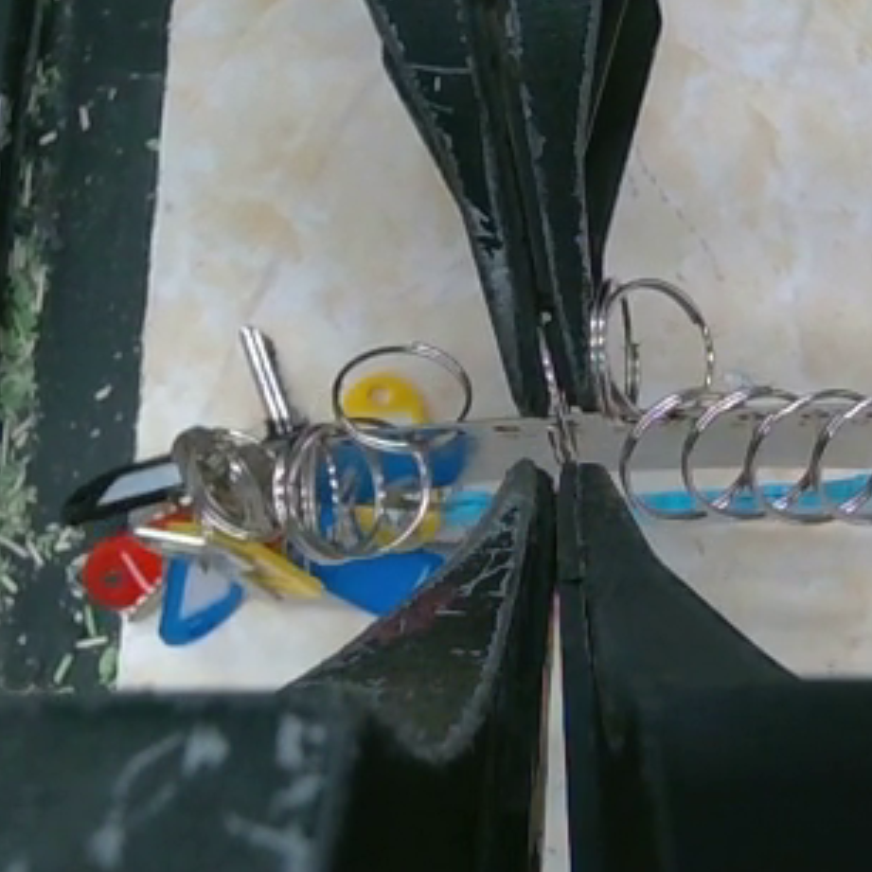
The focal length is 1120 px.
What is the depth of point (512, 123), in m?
0.154
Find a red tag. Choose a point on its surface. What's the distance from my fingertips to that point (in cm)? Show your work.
Where the fingertips would meet: at (565, 487), depth ~ 14.9 cm
Red tag: at (123, 569), depth ~ 27.0 cm
Ahead = object depth - fingertip depth = 27.0 - 14.9 = 12.1 cm
Right of the fingertips ~ -11.1 cm
Down from the fingertips ~ 3.7 cm
Straight-line distance = sqrt(ahead**2 + right**2 + down**2) = sqrt(12.1**2 + (-11.1)**2 + 3.7**2) = 16.8 cm
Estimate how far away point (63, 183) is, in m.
0.320
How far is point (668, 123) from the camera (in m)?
0.342
